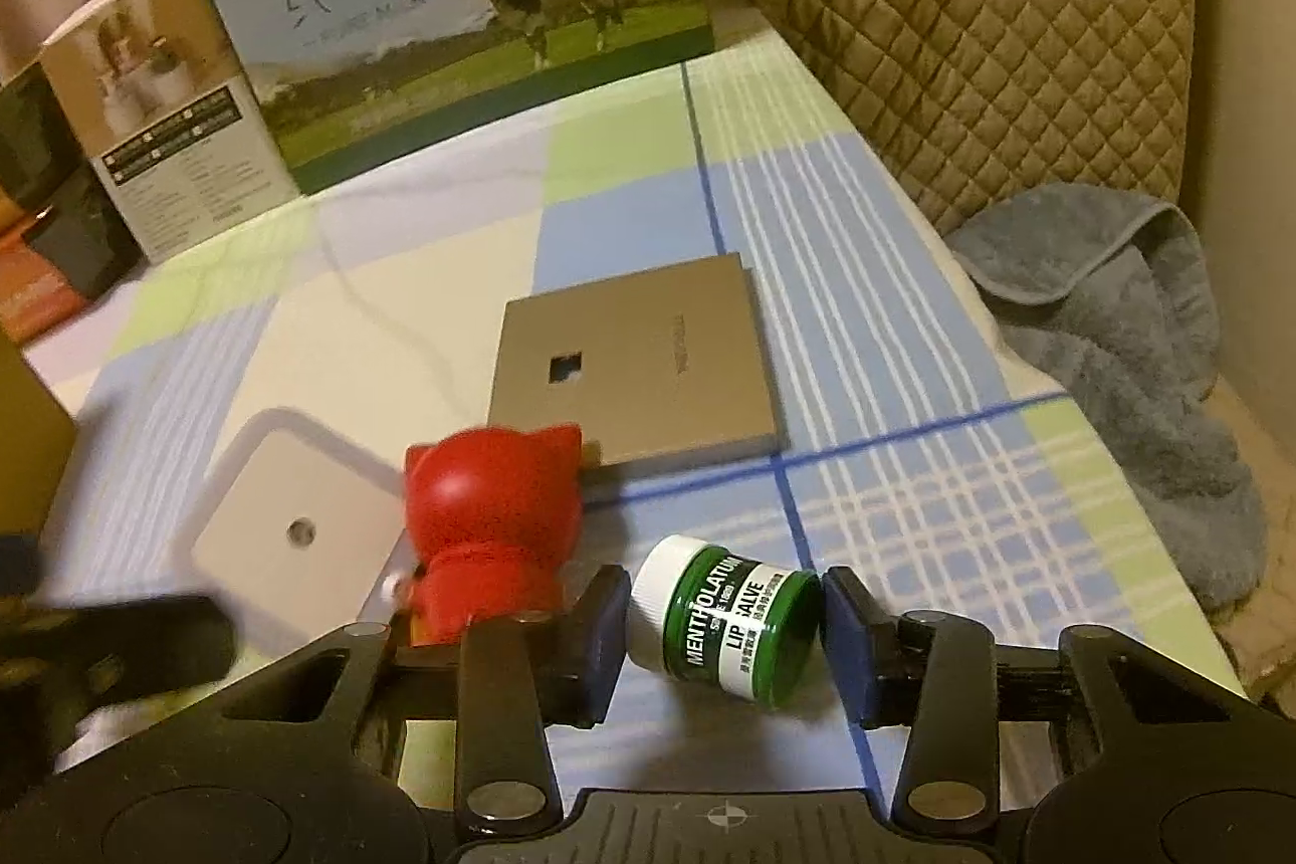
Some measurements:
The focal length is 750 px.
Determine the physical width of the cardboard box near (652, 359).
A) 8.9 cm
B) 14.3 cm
A

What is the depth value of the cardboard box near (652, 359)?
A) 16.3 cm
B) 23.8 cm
B

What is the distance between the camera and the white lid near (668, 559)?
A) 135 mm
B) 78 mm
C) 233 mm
A

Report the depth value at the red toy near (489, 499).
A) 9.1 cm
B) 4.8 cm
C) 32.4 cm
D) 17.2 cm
D

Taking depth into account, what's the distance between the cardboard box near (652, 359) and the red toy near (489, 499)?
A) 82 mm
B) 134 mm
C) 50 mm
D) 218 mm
A

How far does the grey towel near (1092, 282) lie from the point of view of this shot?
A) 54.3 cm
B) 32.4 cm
A

